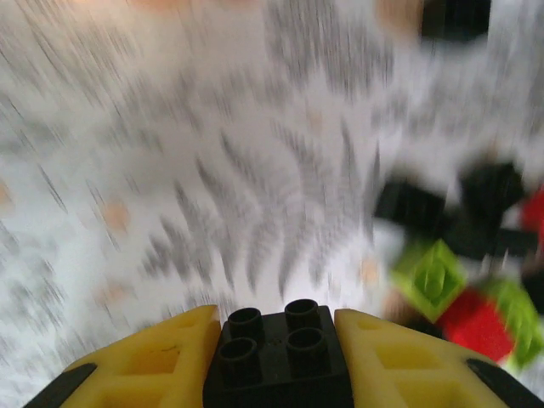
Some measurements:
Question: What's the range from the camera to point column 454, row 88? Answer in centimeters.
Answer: 21.6 centimeters.

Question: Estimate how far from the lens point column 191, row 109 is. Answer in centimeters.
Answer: 18.3 centimeters.

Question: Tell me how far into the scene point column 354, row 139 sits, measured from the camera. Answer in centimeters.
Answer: 20.4 centimeters.

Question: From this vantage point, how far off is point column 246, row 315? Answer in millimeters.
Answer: 92 millimeters.

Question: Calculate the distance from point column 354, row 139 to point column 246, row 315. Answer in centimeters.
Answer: 14.4 centimeters.

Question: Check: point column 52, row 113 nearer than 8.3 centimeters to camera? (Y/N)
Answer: N.

